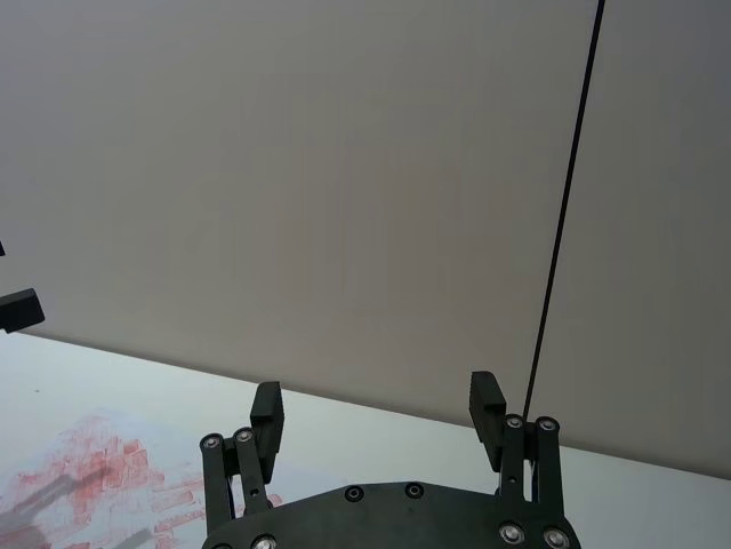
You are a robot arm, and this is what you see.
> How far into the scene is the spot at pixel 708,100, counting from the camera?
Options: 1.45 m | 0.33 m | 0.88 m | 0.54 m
0.33 m
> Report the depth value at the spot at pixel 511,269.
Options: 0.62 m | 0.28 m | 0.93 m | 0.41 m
0.41 m
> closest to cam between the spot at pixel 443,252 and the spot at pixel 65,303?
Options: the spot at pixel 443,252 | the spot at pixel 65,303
the spot at pixel 443,252
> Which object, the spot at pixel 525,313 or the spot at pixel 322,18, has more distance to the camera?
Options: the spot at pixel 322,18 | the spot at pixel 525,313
the spot at pixel 525,313
